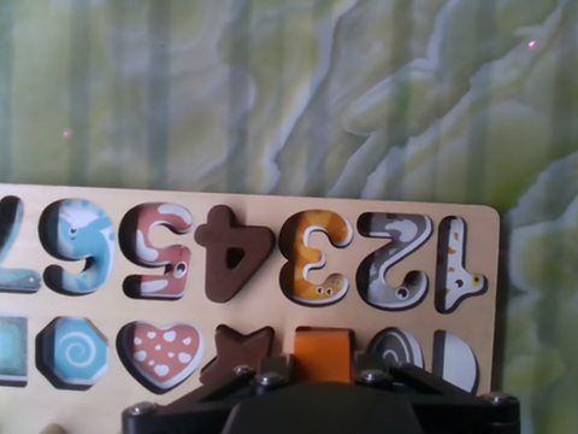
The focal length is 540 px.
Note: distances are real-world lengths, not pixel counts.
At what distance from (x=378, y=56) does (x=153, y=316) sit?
0.562 ft

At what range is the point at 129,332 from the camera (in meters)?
0.285

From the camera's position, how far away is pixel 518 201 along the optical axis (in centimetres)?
26.3

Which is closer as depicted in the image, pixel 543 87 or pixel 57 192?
pixel 543 87

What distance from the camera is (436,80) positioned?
0.863 ft

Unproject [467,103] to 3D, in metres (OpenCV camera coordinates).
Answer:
(0.088, -0.056, 0.262)

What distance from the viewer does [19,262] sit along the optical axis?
0.938 feet

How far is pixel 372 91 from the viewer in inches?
10.51

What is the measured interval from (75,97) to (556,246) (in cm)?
25.2

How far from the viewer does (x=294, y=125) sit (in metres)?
0.272

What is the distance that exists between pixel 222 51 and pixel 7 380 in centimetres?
20.0

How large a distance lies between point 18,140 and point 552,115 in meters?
0.267

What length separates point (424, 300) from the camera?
26.5 centimetres

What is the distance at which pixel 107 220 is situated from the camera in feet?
0.921

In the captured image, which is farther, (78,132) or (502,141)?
(78,132)

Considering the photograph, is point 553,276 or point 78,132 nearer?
point 553,276

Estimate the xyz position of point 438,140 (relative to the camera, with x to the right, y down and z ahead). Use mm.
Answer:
(74, -38, 265)

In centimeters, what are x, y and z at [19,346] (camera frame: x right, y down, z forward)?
(-13.7, 6.6, 29.1)

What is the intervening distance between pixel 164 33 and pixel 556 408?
10.73 inches

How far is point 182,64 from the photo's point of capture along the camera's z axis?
0.906ft

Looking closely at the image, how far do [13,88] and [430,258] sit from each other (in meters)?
0.226
